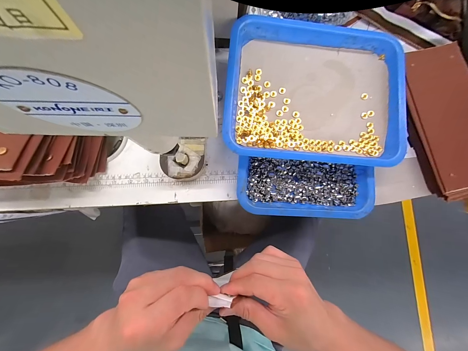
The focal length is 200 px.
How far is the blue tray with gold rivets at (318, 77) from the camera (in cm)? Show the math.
Opposite edges: (225, 91), (405, 91)
Physical size ~ 29.4 cm
Size in pixels = 405 - 225 = 180 px
Depth = focal length * physical size / size in pixels = 200 * 29.4 / 180 = 32.7 cm
